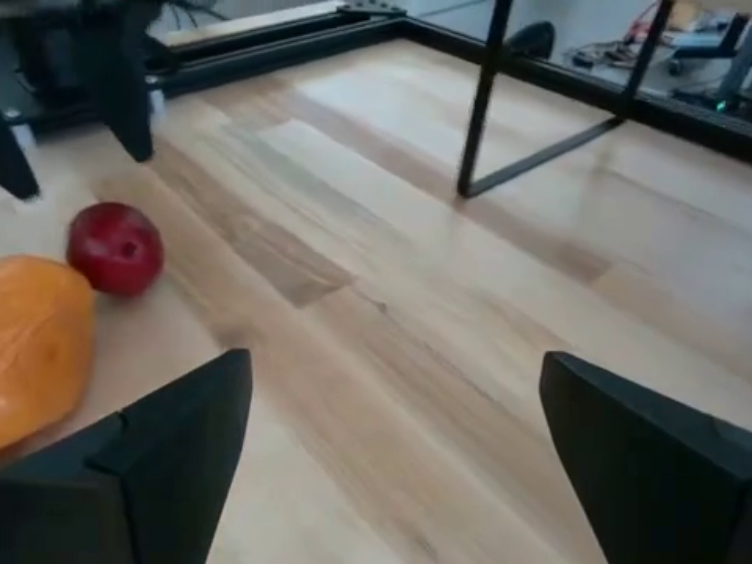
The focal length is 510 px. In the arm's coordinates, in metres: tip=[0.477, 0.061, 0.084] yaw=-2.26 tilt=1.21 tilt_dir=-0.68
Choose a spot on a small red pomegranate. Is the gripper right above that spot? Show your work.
Small red pomegranate: at (115, 249)
Spot straight below the gripper: (384, 552)
Offset right in the image ≈ -0.123 m
Offset up in the image ≈ 0.123 m
Image right, in the arm's axes = (cos(yaw), sin(yaw)) = (cos(-2.26), sin(-2.26)) = (-0.636, -0.772)
Image up, in the arm's axes = (-sin(yaw), cos(yaw)) = (0.772, -0.636)
Move = offset right × image right + offset up × image up = -0.123 × (-0.636, -0.772) + 0.123 × (0.772, -0.636) = (0.173, 0.017) m
New position = tip + move = (0.477, 0.061) + (0.173, 0.017) = (0.650, 0.078) m
Distance to move = √(0.173² + 0.017²) = 0.174 m
Lined up (within 0.02 m)? 0.174 ≥ 0.02, so no
